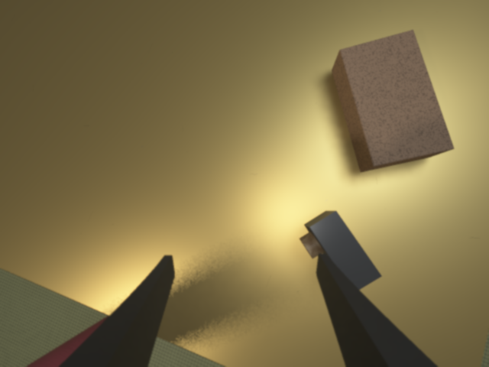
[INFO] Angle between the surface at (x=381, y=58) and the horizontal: 0 degrees
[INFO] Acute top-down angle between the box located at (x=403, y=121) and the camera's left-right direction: 78 degrees
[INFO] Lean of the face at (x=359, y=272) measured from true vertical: 90 degrees
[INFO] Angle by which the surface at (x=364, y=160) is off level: 90 degrees
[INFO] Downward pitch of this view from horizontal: 80 degrees
